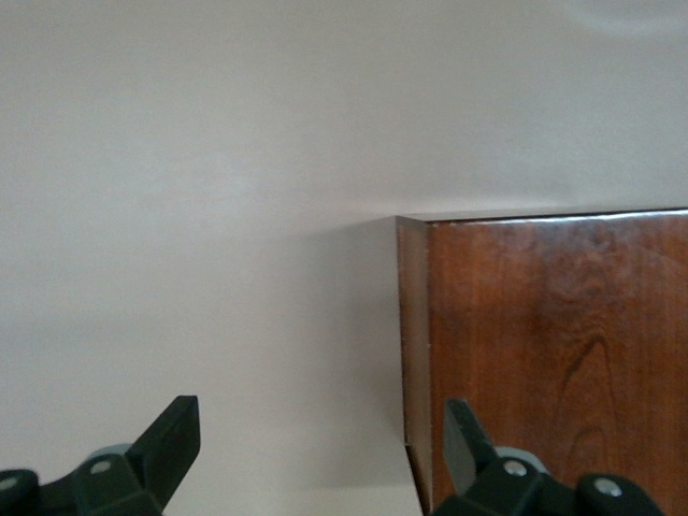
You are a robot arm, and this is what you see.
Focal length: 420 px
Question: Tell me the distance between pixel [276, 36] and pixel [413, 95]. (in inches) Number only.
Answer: 8

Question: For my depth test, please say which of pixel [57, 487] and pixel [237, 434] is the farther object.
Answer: pixel [237, 434]

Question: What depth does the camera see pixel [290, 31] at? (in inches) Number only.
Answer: 22

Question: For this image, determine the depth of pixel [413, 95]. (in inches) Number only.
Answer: 22

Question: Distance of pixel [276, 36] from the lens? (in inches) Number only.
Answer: 22

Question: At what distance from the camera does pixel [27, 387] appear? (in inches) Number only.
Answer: 24

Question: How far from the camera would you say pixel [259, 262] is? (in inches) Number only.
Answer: 23

